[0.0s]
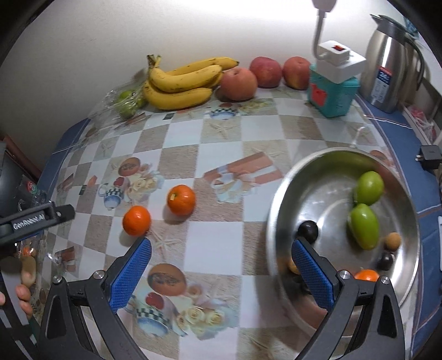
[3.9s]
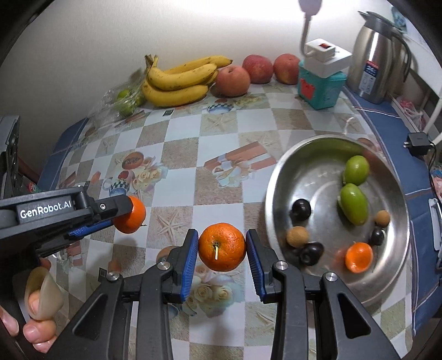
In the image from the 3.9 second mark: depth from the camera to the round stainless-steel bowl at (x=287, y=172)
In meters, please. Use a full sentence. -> The round stainless-steel bowl at (x=287, y=172) lies at roughly 0.201 m from the camera.
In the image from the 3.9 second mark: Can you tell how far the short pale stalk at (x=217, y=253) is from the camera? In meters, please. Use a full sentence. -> As far as I can tell, the short pale stalk at (x=217, y=253) is 0.110 m from the camera.
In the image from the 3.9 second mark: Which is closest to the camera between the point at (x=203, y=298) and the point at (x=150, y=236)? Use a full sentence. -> Between the point at (x=150, y=236) and the point at (x=203, y=298), the nearer to the camera turns out to be the point at (x=203, y=298).
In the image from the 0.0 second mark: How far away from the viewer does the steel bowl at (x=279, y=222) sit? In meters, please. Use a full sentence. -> The distance from the camera to the steel bowl at (x=279, y=222) is 0.159 m.
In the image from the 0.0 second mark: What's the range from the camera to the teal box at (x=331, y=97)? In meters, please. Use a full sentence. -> The distance between the lens and the teal box at (x=331, y=97) is 0.209 m.
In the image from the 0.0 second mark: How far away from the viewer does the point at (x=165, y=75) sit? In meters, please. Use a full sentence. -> From where the picture was taken, the point at (x=165, y=75) is about 0.286 m away.
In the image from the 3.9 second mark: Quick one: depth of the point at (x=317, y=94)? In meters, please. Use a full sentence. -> Measured from the camera, the point at (x=317, y=94) is 0.243 m away.
